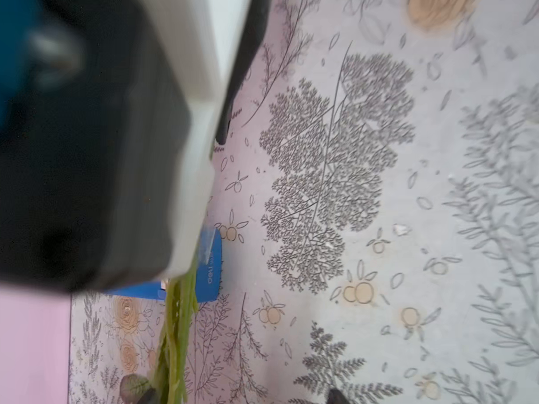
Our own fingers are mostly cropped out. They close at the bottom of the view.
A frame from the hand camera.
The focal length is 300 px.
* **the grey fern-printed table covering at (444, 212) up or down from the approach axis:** up
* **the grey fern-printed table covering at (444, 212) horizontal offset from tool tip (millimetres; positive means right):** 92
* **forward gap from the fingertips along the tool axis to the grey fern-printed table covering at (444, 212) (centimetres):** 6.5
